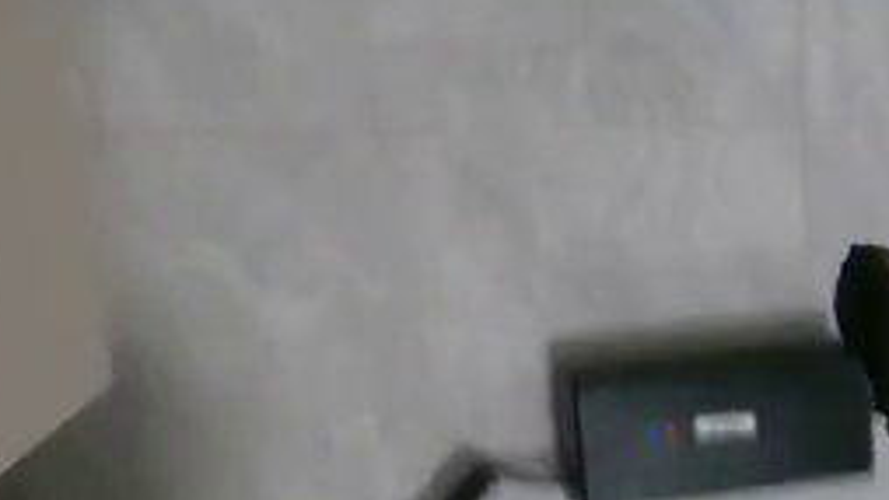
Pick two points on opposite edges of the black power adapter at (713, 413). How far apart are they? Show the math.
Actual span ≈ 10.8 cm
Endpoints: (705, 334), (721, 490)
Apparent span = √((721 − 705)² + (490 − 334)²) = 157 px
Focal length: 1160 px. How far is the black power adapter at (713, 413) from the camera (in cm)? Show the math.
Depth = focal length × actual span ÷ apparent span = 1160 × 10.8 ÷ 157 = 79.8 cm
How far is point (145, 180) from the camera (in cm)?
76.9
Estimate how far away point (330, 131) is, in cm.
77.6
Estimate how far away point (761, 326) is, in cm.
81.8
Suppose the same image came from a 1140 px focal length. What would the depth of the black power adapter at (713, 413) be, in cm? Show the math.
Depth = focal length × actual span ÷ apparent span = 1140 × 10.8 ÷ 157 = 78.4 cm
